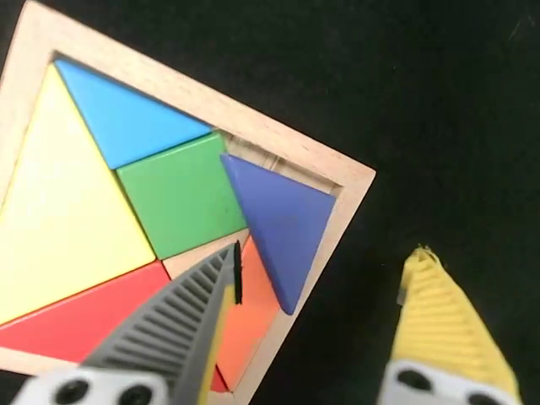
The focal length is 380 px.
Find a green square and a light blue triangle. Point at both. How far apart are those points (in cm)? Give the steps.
Green square: at (178, 194), depth ≈ 12.8 cm
Light blue triangle: at (127, 118), depth ≈ 11.7 cm
Difference across the image ≈ 2.6 cm
Depth difference = 12.8 - 11.7 = 1.1 cm
Distance = sqrt(difference across the image^2 + depth difference^2) = sqrt(2.6^2 + 1.1^2) = 2.8 cm
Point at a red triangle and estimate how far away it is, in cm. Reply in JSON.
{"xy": [77, 316], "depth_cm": 13.5}
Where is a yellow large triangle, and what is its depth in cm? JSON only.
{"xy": [59, 203], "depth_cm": 12.2}
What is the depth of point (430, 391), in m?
0.071
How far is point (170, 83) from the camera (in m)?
0.116
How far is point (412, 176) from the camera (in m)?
0.148
